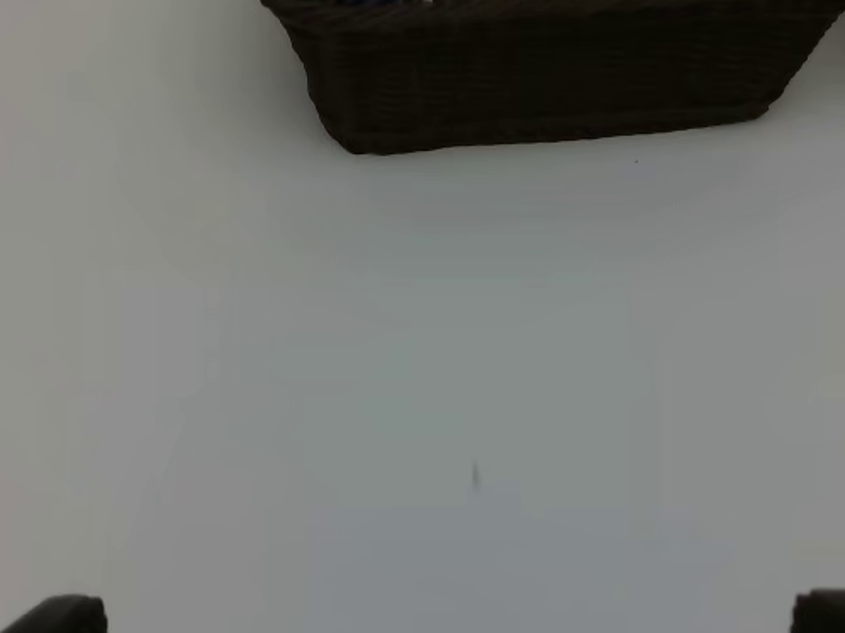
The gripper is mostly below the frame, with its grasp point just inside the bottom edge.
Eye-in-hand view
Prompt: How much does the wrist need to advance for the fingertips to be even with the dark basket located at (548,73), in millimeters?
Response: About 397 mm along the axis.

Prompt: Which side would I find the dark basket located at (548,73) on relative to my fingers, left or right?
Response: I'd say right.

